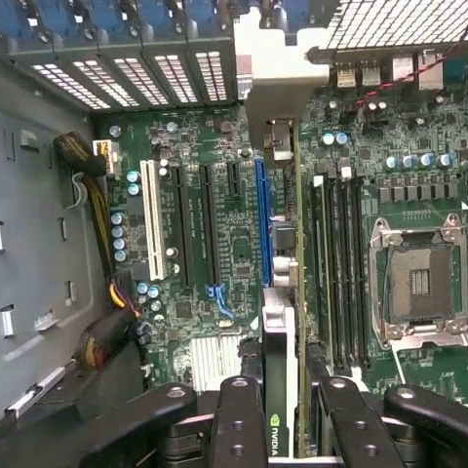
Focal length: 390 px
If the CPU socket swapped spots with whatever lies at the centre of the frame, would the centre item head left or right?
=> Right
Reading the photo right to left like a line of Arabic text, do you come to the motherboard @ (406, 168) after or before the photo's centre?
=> Before
